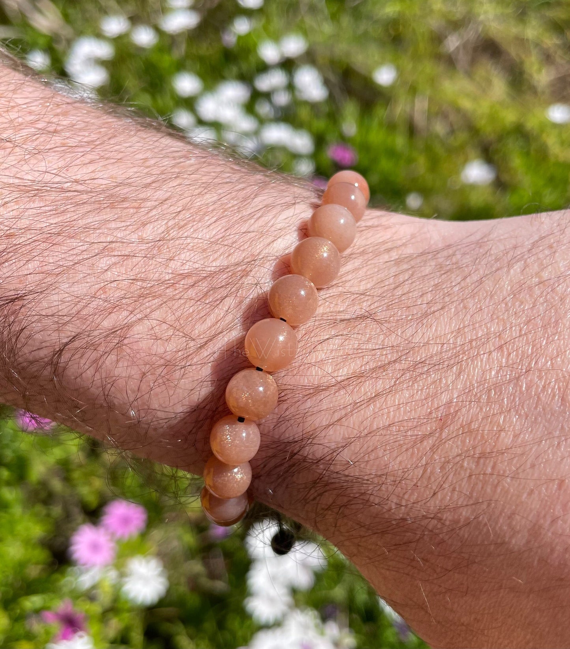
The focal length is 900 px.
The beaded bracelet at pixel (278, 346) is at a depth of 14cm.
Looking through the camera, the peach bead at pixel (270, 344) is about 14cm away.
